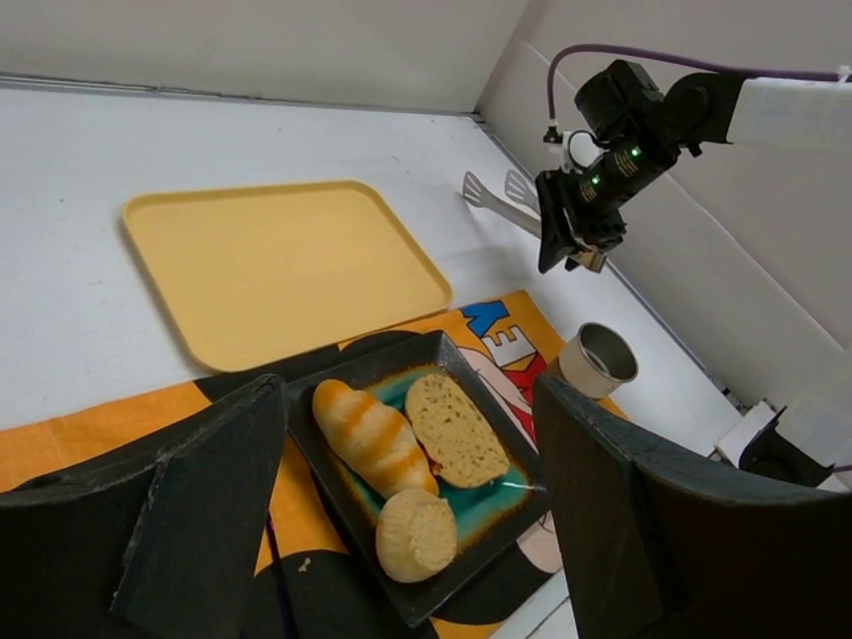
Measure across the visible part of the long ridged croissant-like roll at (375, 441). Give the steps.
True size: about 5.9 cm
Opposite edges: (350, 467), (403, 414)
Size in pixels = sqrt((403 - 350)^2 + (467 - 414)^2) = 75 px
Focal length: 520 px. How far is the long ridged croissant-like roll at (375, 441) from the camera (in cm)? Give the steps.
Depth = focal length * true size / size in pixels = 520 * 5.9 / 75 = 40.9 cm
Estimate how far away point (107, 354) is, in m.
0.400
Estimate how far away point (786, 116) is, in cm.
43.0
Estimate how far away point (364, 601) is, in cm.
36.9
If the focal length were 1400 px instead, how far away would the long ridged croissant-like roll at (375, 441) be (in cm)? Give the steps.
Depth = focal length * true size / size in pixels = 1400 * 5.9 / 75 = 110.1 cm
